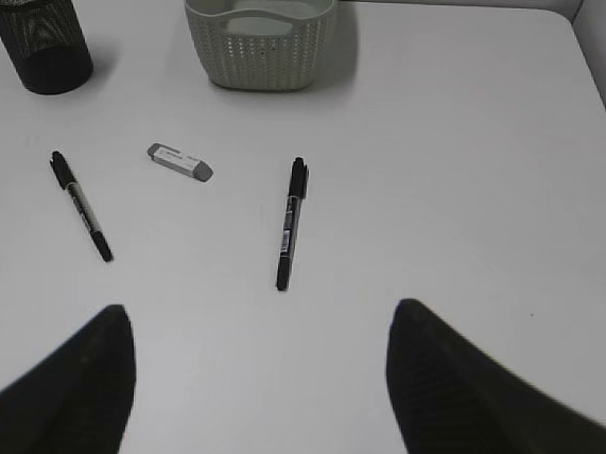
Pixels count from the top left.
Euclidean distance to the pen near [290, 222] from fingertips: 12.3 inches
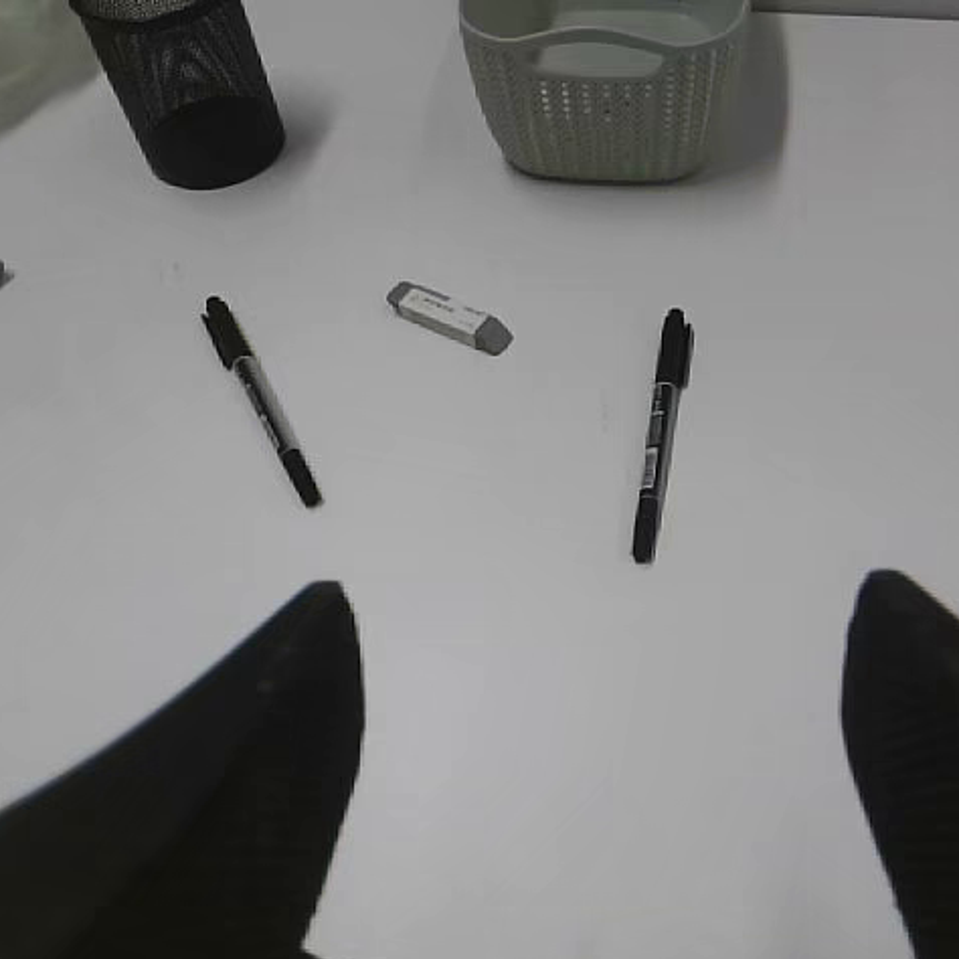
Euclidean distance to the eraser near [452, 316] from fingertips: 14.7 inches
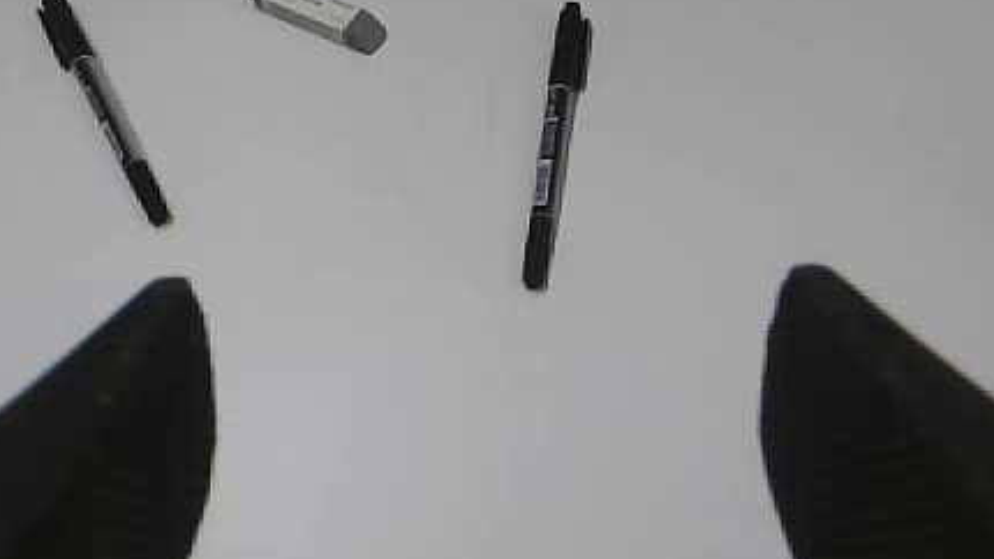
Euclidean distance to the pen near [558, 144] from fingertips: 12.4 inches
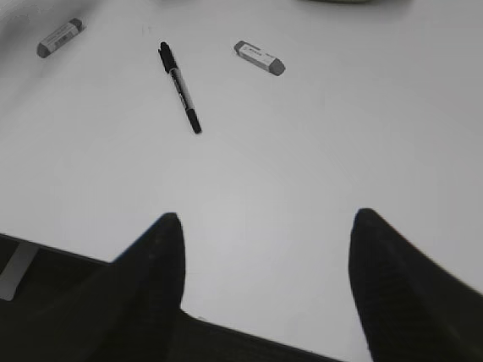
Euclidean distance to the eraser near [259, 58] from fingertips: 14.4 inches
